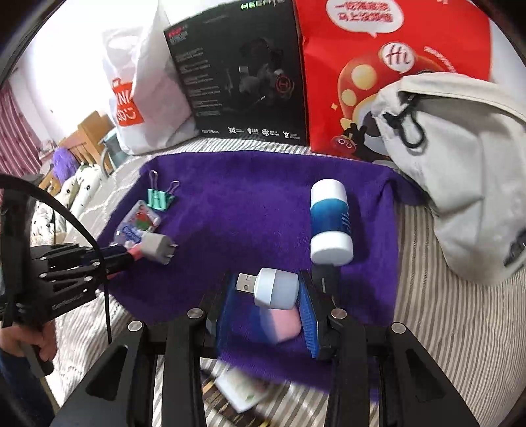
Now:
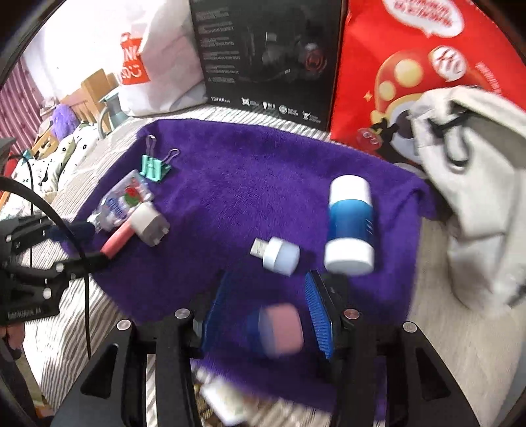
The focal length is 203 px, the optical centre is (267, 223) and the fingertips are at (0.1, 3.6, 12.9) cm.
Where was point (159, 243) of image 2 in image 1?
[170, 260]
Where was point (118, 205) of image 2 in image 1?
[132, 231]
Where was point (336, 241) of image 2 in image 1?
[318, 235]
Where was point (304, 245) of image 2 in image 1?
[295, 244]
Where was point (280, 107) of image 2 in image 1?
[263, 130]
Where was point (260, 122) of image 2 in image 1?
[247, 146]
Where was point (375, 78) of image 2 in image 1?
[337, 88]
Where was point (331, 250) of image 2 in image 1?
[315, 243]
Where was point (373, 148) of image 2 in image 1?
[350, 152]
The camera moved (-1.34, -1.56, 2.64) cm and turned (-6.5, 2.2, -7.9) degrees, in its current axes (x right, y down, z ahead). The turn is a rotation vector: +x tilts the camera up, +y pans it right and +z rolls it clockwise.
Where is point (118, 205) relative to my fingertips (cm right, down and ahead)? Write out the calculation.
In image 1: (132, 231)
Lens distortion: too large to triangulate
Depth ≈ 16.7 cm
Right of the camera ≈ -15.3 cm
Down from the camera ≈ -1.8 cm
From the fingertips = (right, down, depth) − fingertips = (-15.3, -1.8, 16.7) − (0.1, 3.6, 12.9) = (-15.4, -5.4, 3.8) cm
Between the fingers? no
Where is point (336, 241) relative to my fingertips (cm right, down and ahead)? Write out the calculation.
In image 1: (318, 235)
Lens distortion: small
Without the rotation = (318, 235) rotated by (6.5, -2.2, 7.9) degrees = (309, 218)
Disparity in x = 309 − 336 = -27 px
Pixels from centre = 309 − 267 = 42 px
Depth = (focal length × move right − pixels from centre × move ahead) ÷ disparity = (203 × (-1.34) − 42 × 2.64) ÷ (-27) = (-272.02 − 110.88) ÷ (-27) = -382.9 ÷ (-27) = 14.2 cm
Right of the camera ≈ 5.0 cm
Down from the camera ≈ 1.3 cm
From the fingertips = (right, down, depth) − fingertips = (5.0, 1.3, 14.2) − (0.1, 3.6, 12.9) = (4.9, -2.3, 1.3) cm
Between the fingers? no
